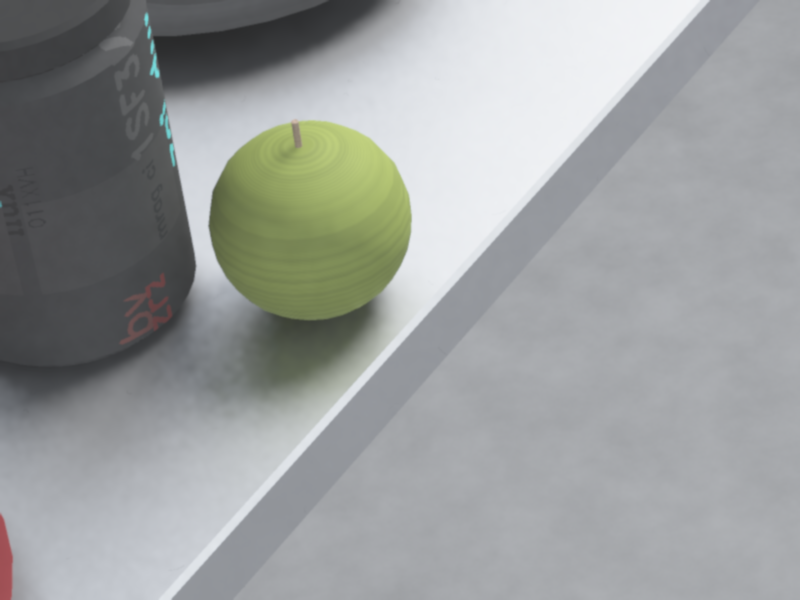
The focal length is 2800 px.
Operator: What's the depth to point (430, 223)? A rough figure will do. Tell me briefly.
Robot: Point (430, 223) is at a depth of 100 cm.
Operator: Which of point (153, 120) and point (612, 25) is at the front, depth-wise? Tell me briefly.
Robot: Checking point (153, 120) against point (612, 25), the one with less depth is point (153, 120).
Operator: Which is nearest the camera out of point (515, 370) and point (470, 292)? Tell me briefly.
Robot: Comparing point (515, 370) and point (470, 292), the smaller distance from the camera belongs to point (470, 292).
